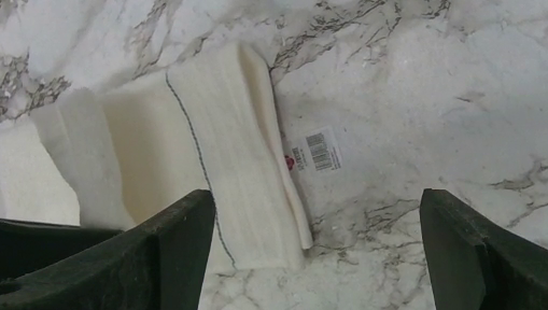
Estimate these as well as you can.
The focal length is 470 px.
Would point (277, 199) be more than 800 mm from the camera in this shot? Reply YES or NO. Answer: NO.
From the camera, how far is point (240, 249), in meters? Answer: I'd estimate 0.347 m.
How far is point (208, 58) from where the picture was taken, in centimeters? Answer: About 32.7 cm.
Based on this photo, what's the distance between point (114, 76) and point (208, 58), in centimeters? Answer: About 9.6 cm apart.
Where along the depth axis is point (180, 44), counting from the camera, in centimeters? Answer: Close to 33.8 cm.
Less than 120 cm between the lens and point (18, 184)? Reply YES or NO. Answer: YES.
